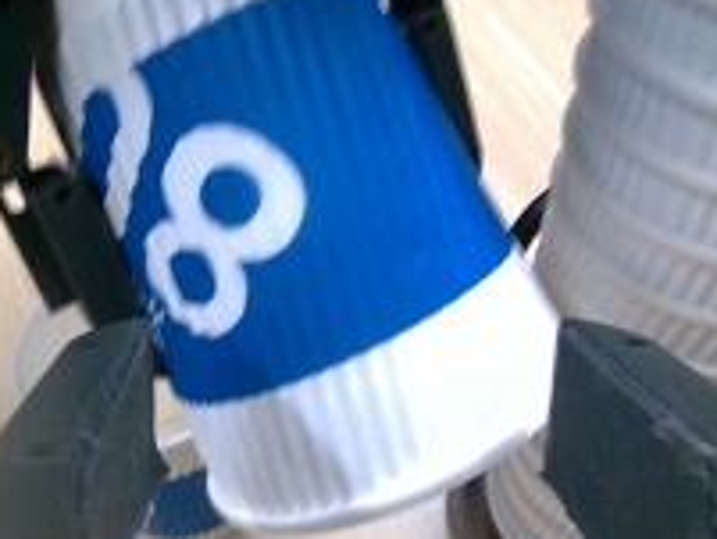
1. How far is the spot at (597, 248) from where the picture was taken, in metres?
~0.168 m
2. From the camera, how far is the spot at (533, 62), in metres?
~0.489 m
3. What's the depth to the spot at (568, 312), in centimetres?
~18.6 cm
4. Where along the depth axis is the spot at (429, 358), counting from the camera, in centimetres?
~11.8 cm
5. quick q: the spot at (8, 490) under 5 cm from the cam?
No
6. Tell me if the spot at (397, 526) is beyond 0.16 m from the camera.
Yes
